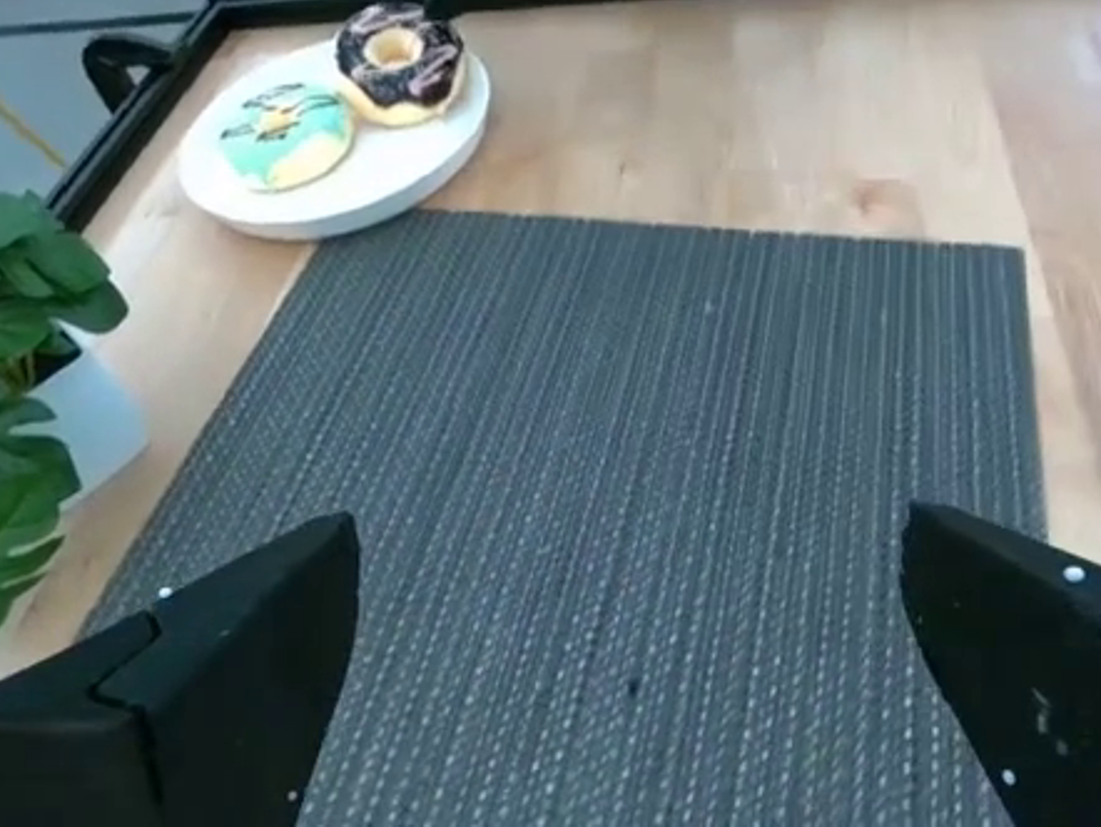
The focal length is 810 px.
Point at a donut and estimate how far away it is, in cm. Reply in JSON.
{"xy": [397, 51], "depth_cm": 49.7}
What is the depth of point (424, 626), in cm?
30.5
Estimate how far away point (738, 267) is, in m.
0.395
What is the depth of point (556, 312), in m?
0.395
